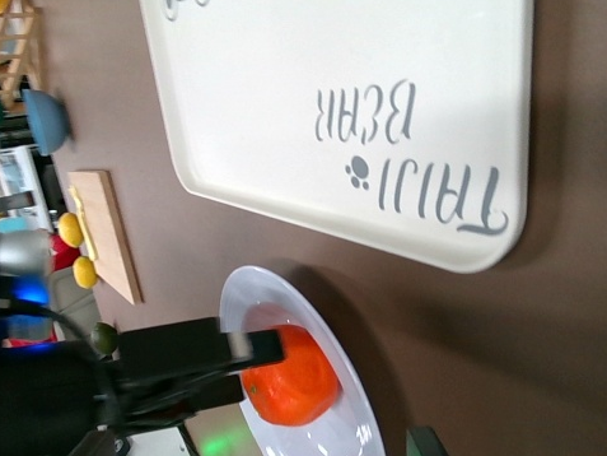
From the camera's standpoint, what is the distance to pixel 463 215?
0.229 metres

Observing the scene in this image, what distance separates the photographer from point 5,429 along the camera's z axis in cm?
23.0

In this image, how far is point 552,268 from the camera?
0.201m

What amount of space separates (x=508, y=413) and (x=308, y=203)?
174 millimetres

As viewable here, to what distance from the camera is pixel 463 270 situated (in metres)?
0.224

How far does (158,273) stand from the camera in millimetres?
720

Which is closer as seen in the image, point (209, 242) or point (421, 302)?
point (421, 302)

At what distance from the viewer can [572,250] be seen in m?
0.192

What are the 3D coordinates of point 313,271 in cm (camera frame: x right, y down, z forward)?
(0.7, 3.2, 35.9)

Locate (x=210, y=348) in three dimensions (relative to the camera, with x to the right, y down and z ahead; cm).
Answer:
(-5.5, 7.1, 28.7)

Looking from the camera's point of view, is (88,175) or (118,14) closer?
(118,14)

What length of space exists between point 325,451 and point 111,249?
64.2cm

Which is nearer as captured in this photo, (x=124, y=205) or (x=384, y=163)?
(x=384, y=163)

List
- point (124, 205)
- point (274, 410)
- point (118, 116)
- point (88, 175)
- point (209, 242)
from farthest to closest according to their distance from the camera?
point (88, 175)
point (124, 205)
point (118, 116)
point (209, 242)
point (274, 410)

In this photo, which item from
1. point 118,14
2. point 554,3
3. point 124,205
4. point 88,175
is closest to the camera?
point 554,3

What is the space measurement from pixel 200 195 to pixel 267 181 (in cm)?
11.1

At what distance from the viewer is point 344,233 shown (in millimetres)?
292

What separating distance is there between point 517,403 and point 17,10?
115.3 cm

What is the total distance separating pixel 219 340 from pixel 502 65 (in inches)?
8.13

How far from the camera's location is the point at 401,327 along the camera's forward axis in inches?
11.45

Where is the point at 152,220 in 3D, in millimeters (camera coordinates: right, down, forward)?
(-209, -9, 678)

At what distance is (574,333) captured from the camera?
0.655 feet

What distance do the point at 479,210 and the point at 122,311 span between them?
3.287 ft
